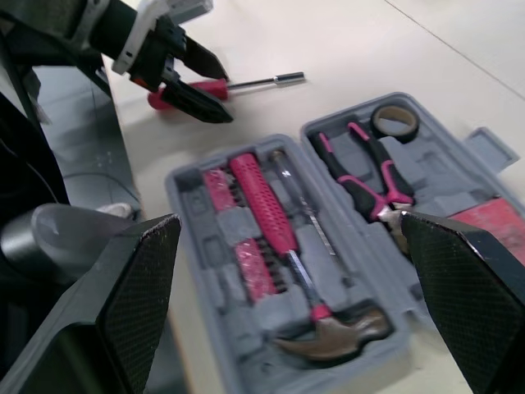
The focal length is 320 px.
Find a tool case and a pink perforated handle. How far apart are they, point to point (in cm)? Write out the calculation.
Tool case: pixel (451, 174), depth ≈ 26.4 cm
Pink perforated handle: pixel (267, 209), depth ≈ 25.6 cm
Difference in the image plane ≈ 15.6 cm
Depth difference = 26.4 - 25.6 = 0.8 cm
Straight-line distance = √(difference in the image plane² + depth difference²) = √(15.6² + 0.8²) = 15.6 cm
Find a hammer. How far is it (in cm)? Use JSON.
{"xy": [338, 340], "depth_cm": 20.1}
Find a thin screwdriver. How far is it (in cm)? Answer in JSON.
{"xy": [217, 88], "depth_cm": 34.8}
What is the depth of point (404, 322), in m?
0.20
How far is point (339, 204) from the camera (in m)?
0.25
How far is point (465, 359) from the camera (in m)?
0.07
